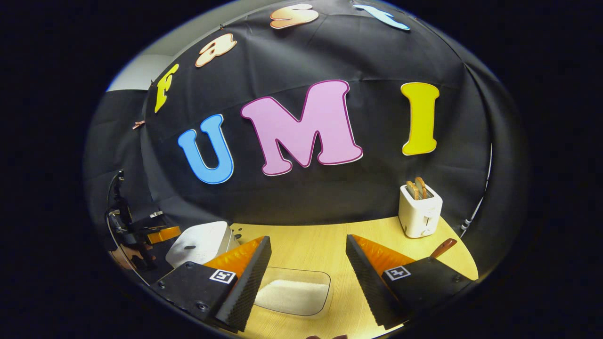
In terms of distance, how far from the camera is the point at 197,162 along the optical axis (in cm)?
55.8

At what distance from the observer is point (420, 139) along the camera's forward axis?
40.2 cm

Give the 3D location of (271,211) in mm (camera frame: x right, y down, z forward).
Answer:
(-143, 193, 649)

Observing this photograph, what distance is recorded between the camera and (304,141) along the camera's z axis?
18.36 inches

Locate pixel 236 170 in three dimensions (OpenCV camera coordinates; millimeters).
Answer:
(-263, -15, 555)

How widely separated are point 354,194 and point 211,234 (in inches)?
21.77

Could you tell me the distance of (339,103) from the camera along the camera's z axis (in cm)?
39.9

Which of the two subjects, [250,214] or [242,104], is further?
[250,214]

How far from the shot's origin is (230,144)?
503mm

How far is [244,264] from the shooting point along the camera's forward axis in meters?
0.087

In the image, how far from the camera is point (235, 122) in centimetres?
46.4

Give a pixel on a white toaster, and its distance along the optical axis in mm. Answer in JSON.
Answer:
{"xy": [420, 212], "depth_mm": 351}

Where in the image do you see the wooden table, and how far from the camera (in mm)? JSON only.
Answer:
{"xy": [311, 247], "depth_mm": 534}

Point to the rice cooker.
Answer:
[200,242]

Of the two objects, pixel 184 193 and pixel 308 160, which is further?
pixel 184 193

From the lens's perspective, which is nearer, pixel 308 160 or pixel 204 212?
pixel 308 160

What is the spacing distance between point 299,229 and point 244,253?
61.7 cm

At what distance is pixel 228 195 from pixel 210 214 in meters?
0.272

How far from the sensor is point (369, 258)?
0.090 meters

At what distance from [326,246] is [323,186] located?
0.267 metres
